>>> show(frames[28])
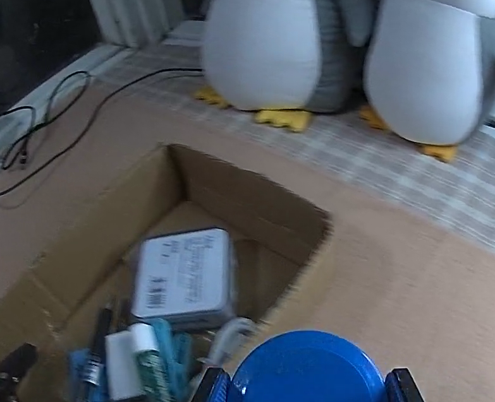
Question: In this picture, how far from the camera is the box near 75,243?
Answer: 28.3 centimeters

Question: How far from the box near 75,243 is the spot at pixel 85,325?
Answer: 6.6 centimeters

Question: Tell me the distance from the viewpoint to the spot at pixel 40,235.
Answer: 37.5 centimeters

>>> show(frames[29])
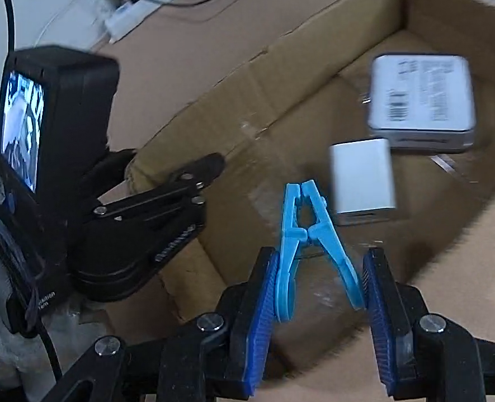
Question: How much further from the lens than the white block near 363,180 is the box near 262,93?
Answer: 4.9 centimeters

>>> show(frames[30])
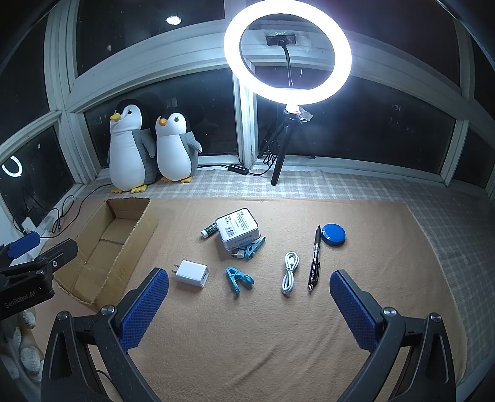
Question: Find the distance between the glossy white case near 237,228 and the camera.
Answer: 34.1 centimeters

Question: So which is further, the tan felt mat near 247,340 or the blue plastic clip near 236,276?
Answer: The blue plastic clip

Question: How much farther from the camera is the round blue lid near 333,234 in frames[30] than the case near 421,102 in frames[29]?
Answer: 16.2 centimeters

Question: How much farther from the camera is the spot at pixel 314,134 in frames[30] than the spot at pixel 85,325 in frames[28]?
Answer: 26.4 centimeters

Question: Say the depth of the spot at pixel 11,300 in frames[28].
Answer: 25.0 centimeters

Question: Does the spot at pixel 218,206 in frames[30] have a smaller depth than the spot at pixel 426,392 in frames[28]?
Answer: No

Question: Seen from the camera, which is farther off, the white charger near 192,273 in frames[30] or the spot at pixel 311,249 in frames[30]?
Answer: The spot at pixel 311,249 in frames[30]

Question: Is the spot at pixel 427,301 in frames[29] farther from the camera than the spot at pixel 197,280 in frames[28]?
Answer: No

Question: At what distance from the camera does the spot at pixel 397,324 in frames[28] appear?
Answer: 23.9 centimeters

